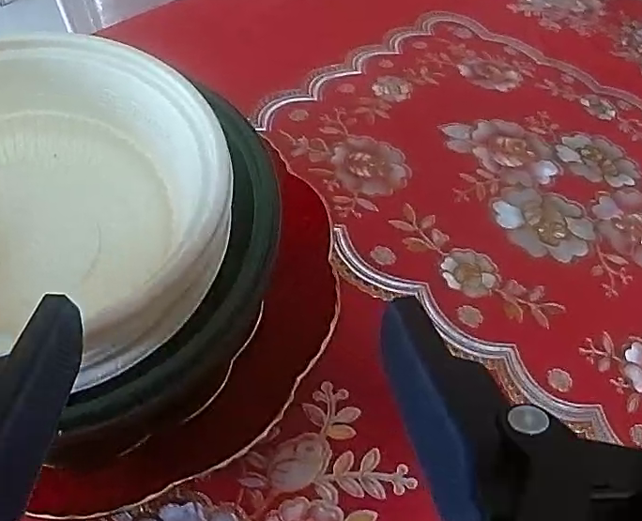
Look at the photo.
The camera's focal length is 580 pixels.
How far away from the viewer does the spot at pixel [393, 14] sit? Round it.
43 cm.
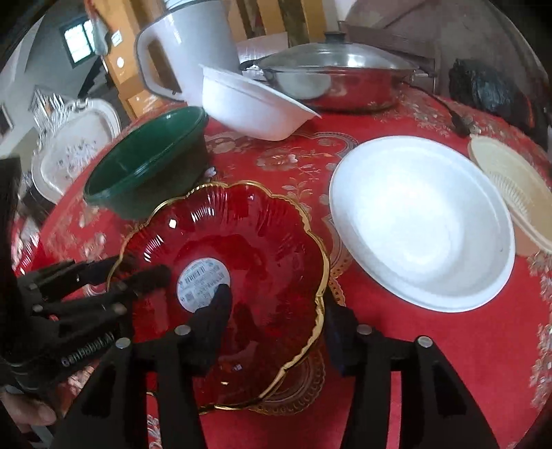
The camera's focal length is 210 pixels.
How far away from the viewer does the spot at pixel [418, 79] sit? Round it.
29 cm.
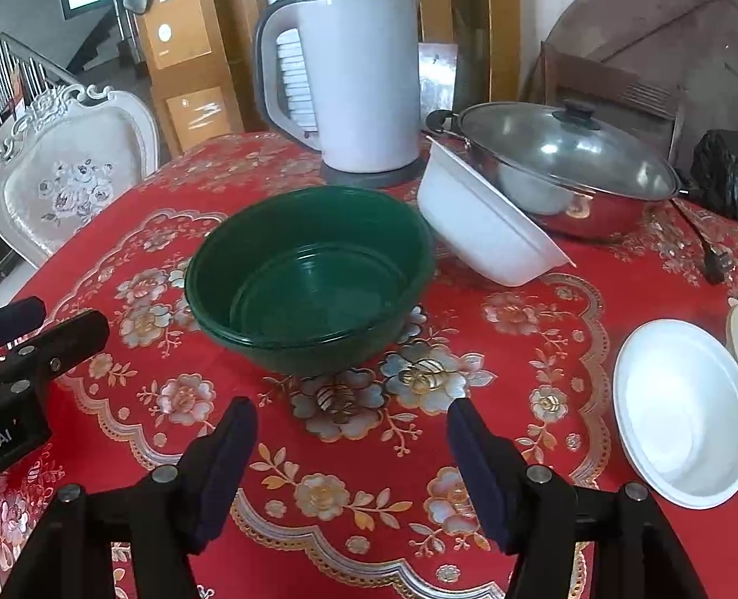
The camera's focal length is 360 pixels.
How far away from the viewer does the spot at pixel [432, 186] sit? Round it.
24 cm.
